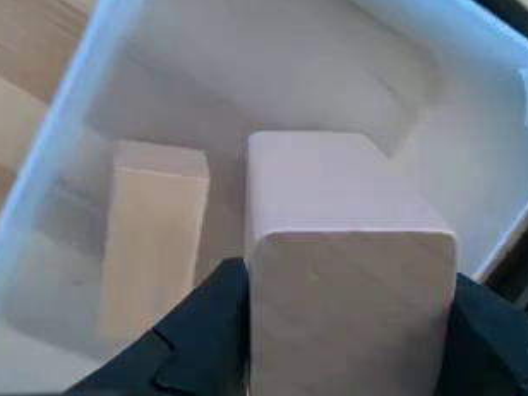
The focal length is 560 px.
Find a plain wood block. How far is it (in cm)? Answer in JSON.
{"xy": [350, 246], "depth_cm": 8.3}
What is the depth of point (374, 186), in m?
0.110
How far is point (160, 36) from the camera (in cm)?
19.0
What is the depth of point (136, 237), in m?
0.183
